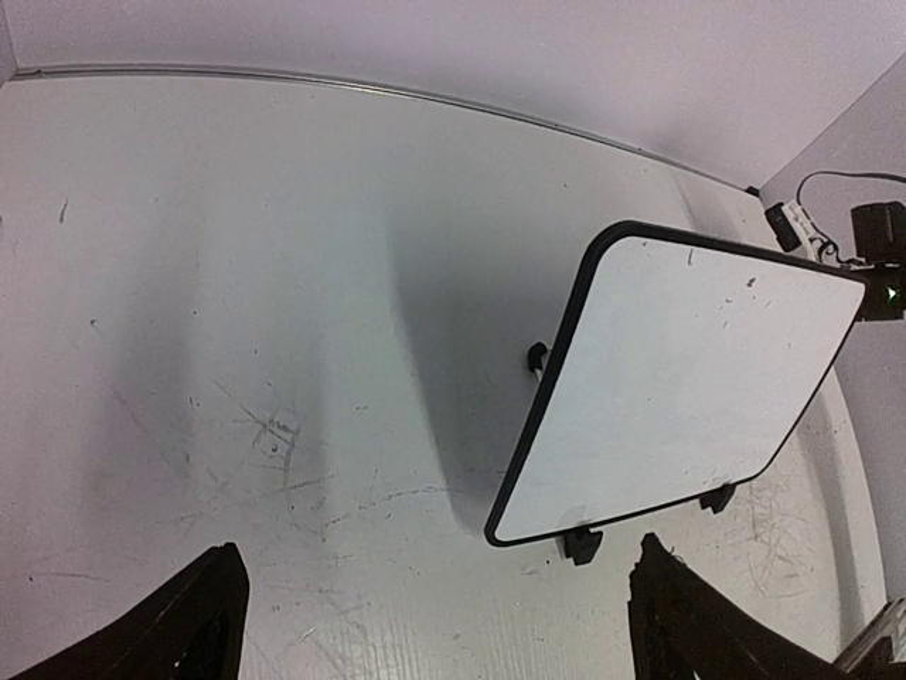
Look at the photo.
sideways move to the whiteboard at [697, 346]: 13.6 cm right
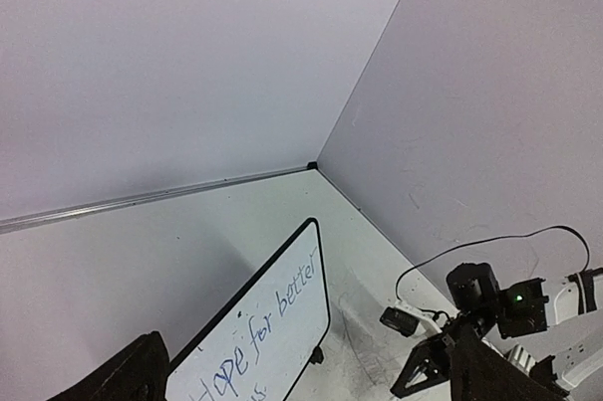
sideways move to the whiteboard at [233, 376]: 7.6 cm left
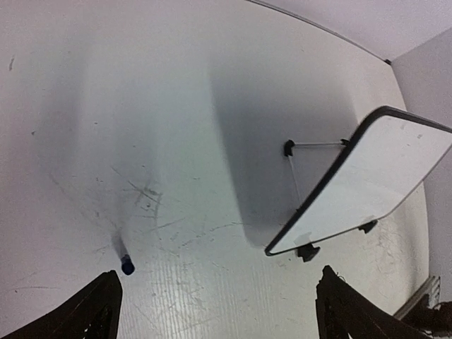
sideways move to the whiteboard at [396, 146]: 15.8 cm right
